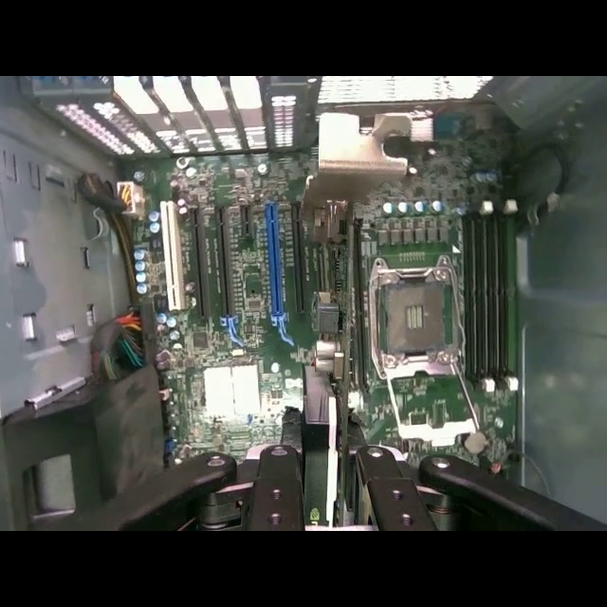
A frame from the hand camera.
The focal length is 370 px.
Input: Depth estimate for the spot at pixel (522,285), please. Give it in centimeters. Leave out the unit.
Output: 31.7
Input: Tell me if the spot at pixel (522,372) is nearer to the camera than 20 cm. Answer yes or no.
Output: No.
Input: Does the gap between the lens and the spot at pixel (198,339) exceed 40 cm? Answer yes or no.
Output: No.
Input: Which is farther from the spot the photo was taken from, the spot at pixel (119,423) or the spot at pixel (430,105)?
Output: spot at pixel (430,105)
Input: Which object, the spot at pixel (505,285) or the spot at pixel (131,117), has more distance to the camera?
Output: spot at pixel (505,285)
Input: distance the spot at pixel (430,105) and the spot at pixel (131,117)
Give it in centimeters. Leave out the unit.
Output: 21.0
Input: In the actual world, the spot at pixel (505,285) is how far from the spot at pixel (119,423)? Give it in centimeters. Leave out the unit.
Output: 31.4
